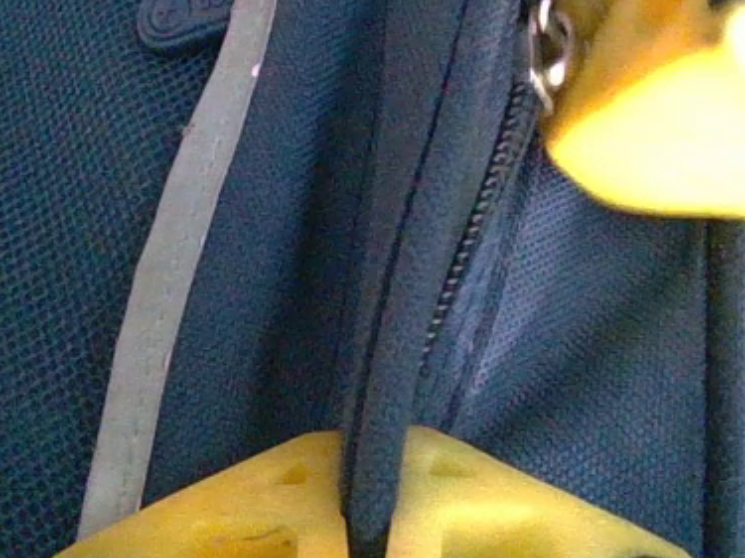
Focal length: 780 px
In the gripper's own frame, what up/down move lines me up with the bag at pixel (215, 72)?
Up 0.036 metres.
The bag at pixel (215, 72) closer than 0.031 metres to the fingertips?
No.
